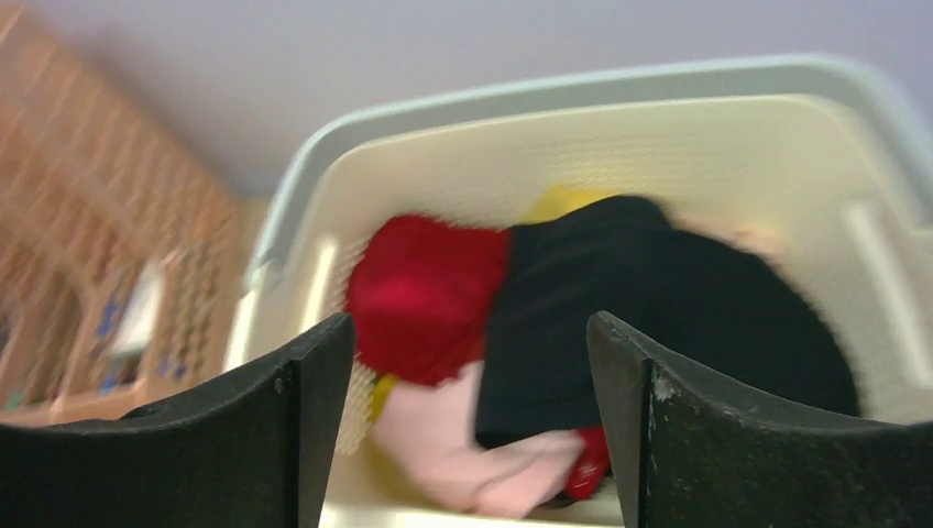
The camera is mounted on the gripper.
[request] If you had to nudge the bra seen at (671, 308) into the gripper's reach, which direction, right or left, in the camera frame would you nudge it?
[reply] Left
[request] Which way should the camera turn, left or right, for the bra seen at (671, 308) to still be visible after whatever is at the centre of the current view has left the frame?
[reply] Right
